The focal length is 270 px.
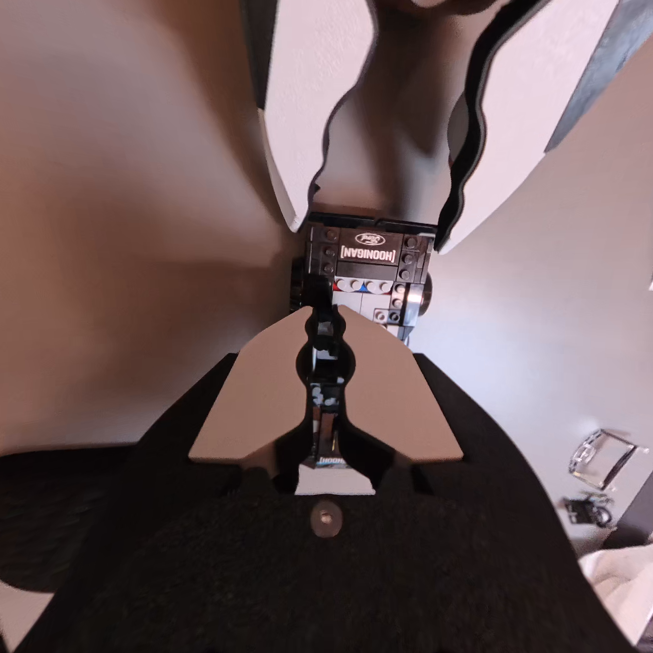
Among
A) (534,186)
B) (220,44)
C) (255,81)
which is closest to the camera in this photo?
(255,81)

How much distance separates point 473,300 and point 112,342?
23.3 cm

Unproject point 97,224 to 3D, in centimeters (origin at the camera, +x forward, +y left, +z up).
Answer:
(14.9, 12.5, 5.5)

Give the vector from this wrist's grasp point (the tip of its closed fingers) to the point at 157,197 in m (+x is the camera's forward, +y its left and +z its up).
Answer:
(0.003, 0.091, 0.061)

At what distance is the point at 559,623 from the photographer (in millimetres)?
38

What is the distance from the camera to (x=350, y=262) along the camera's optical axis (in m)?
0.140

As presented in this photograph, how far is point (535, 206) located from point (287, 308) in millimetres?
161

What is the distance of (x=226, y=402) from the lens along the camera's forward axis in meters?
0.077

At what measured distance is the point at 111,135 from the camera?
0.137 m

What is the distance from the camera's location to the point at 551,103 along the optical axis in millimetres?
84

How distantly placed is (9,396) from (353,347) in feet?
0.763

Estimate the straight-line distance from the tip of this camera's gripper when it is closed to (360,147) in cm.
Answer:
8.9

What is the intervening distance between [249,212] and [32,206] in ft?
0.367

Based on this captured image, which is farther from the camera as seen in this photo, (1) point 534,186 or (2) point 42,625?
(1) point 534,186

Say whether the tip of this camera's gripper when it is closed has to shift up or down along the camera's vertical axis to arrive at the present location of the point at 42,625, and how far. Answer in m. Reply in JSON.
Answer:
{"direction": "down", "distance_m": 0.053}

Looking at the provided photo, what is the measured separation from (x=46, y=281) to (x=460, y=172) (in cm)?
22.1

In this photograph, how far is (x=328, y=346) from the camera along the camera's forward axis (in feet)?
0.492

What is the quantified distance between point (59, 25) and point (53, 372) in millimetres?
180

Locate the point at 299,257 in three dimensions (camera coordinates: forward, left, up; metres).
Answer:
(0.151, 0.015, 0.038)

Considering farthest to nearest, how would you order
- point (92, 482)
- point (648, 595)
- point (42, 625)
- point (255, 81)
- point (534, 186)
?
point (648, 595), point (92, 482), point (534, 186), point (255, 81), point (42, 625)

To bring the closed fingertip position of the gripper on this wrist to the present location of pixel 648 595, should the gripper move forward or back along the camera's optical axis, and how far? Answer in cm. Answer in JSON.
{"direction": "forward", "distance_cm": 9.1}

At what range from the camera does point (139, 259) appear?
157 mm

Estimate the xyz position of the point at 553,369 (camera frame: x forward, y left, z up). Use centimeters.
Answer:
(20.3, -16.9, -3.2)

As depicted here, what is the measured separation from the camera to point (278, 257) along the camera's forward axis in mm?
162

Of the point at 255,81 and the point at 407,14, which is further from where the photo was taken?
the point at 407,14

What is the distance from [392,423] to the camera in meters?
0.071

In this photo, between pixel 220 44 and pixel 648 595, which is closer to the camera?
pixel 220 44
